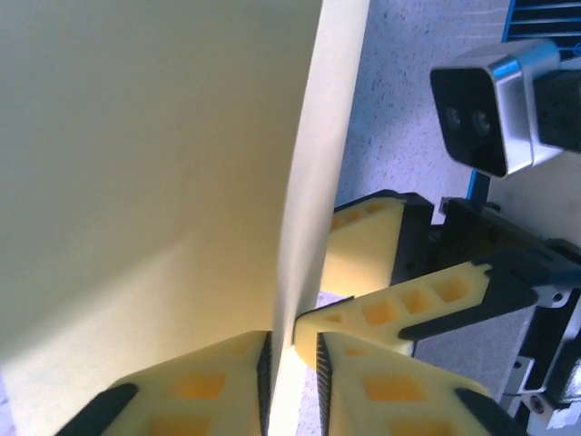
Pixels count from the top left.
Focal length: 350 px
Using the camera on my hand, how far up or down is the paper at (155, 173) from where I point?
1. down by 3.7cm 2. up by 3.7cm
2
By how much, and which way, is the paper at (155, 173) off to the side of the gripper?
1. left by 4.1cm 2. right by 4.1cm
1
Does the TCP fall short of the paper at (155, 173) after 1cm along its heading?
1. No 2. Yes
2
